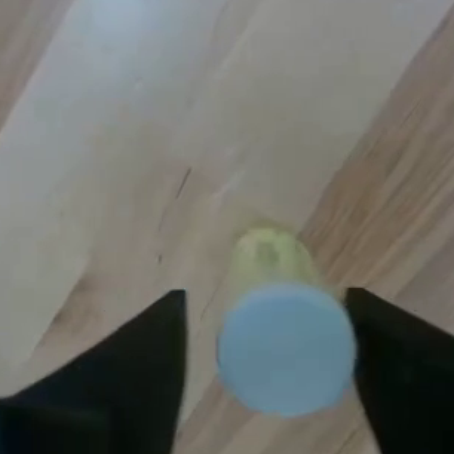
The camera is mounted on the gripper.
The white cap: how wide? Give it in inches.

approximately 1.0 inches

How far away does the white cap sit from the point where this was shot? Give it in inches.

approximately 3.5 inches

